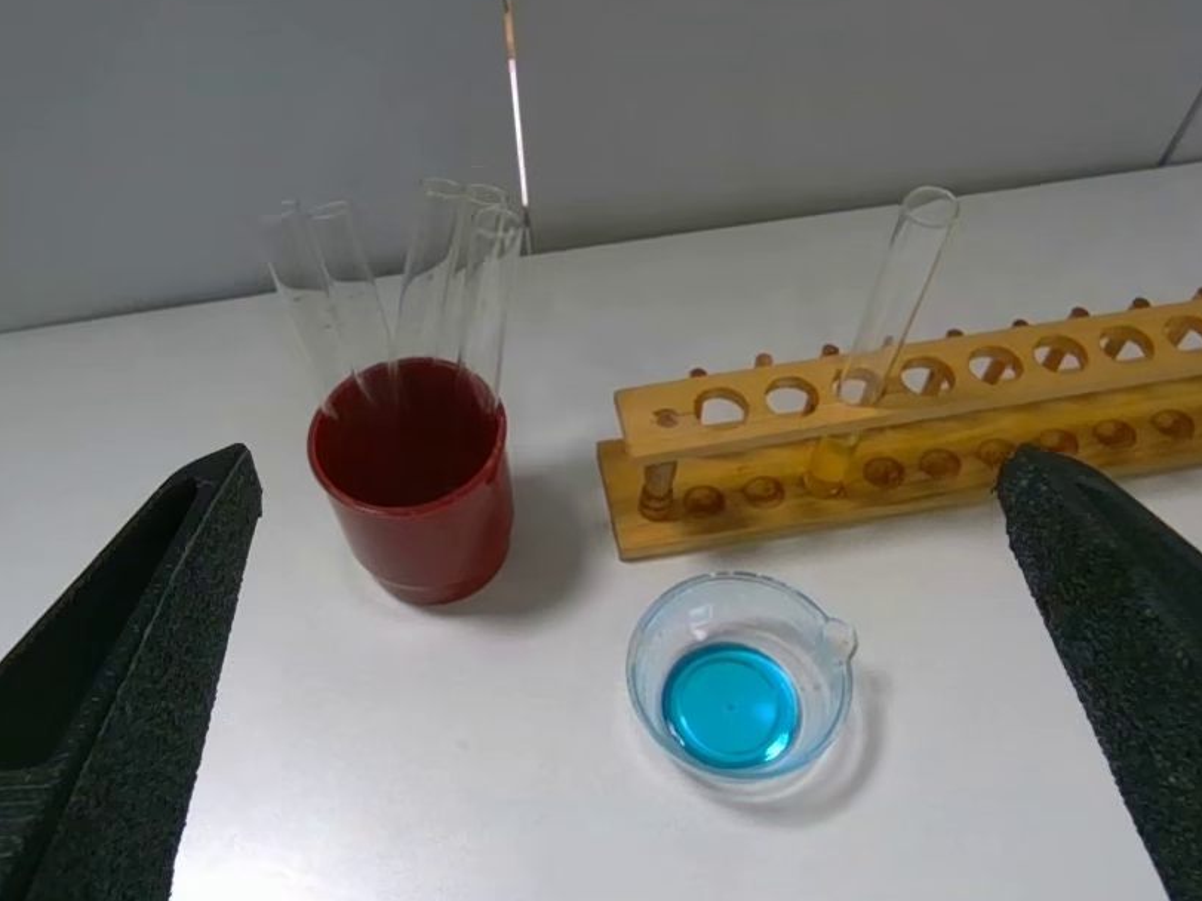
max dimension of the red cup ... 11.1 cm
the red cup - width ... 7.7 cm
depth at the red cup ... 44.3 cm
